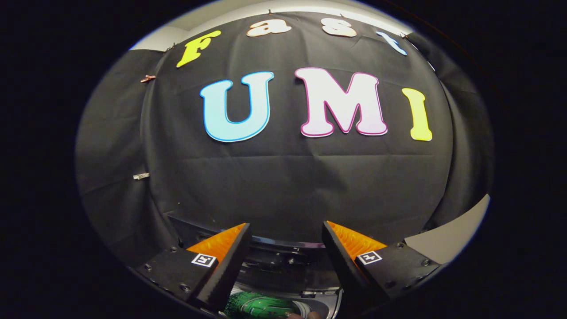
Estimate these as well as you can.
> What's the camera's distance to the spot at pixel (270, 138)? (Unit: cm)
The depth is 50.5 centimeters.
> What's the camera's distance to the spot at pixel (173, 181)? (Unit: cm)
The depth is 57.3 centimeters.
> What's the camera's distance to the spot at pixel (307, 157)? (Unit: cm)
The depth is 50.9 centimeters.
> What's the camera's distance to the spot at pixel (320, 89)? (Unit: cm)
The depth is 45.3 centimeters.
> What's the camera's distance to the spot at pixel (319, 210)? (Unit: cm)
The depth is 54.4 centimeters.
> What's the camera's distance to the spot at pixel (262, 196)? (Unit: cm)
The depth is 55.1 centimeters.
